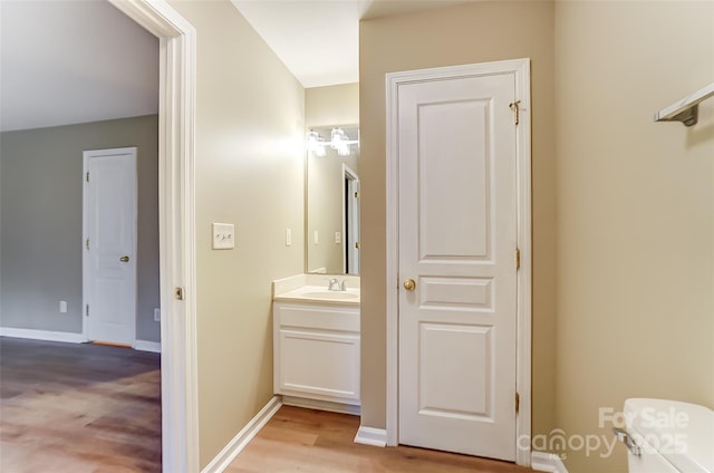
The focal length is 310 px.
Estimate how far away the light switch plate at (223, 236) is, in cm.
161.5
